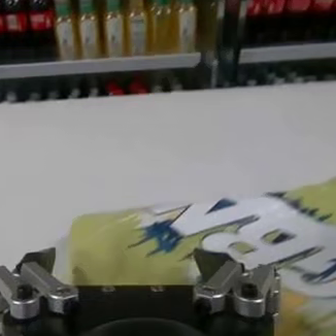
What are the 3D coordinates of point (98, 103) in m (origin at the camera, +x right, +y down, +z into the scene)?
(-0.112, -0.103, 0.536)

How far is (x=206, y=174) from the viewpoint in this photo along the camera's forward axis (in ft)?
1.258

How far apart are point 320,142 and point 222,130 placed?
11.6 cm

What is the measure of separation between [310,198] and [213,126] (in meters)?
0.190

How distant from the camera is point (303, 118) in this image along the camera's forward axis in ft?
1.673

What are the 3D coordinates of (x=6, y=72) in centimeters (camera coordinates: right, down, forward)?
(-48.7, -29.0, 96.3)

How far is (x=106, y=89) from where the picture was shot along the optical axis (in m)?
1.149

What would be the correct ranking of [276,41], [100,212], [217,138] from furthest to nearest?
[276,41]
[217,138]
[100,212]

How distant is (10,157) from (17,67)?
0.683m

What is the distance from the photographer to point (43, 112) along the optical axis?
0.504 m

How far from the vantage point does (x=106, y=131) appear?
18.16 inches

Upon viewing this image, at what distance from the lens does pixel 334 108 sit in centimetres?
53.8

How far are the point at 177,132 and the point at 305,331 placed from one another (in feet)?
0.956

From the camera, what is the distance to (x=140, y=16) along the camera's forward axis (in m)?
0.991

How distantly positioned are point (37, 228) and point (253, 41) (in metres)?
0.995

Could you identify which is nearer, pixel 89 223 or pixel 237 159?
pixel 89 223

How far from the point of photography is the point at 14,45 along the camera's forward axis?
96.1 centimetres

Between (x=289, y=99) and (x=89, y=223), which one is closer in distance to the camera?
(x=89, y=223)

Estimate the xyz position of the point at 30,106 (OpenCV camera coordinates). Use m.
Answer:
(-0.224, -0.100, 0.525)

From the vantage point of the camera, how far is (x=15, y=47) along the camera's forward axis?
96.4 cm

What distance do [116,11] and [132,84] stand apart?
0.253m

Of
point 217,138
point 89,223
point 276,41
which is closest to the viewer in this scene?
point 89,223

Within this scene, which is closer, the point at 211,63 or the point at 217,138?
the point at 217,138
